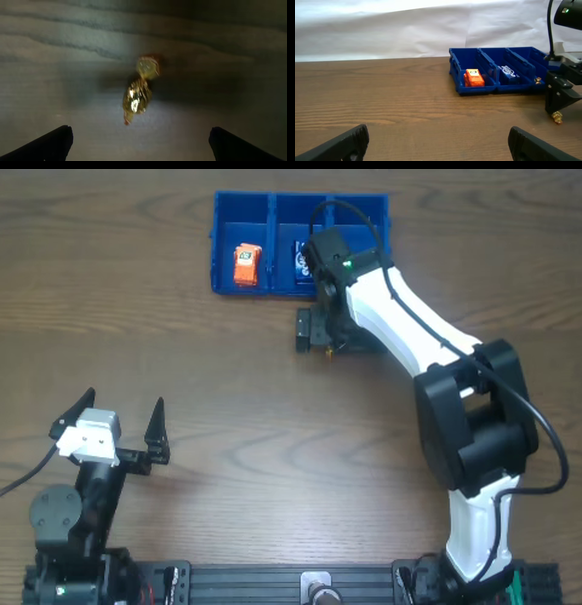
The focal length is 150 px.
how much the gripper must go left-right, up-down and front-back for touching the gold-wrapped candy located at (138, 92)? No need to be exact. -> Left: 0.00 meters; up: 0.01 meters; forward: 0.02 meters
